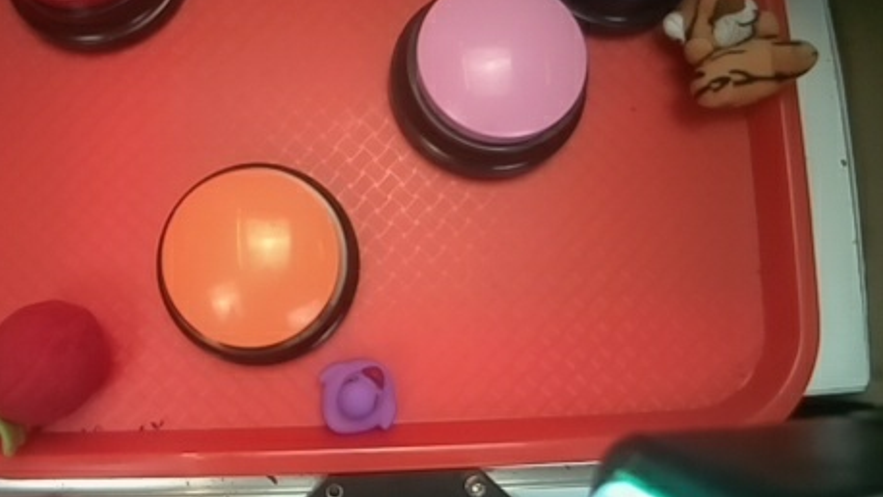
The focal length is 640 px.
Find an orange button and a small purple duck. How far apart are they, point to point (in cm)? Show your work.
Orange button: pixel (255, 261), depth ≈ 25.4 cm
Small purple duck: pixel (353, 397), depth ≈ 26.6 cm
Gap across the image ≈ 6.8 cm
Depth gap = 26.6 - 25.4 = 1.2 cm
Straight-line distance = sqrt(gap across the image^2 + depth gap^2) = sqrt(6.8^2 + 1.2^2) = 6.9 cm
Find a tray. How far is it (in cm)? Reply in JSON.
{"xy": [621, 361], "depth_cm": 28.6}
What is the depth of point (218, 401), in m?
0.283
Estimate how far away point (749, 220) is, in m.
0.291
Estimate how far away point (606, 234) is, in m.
0.290
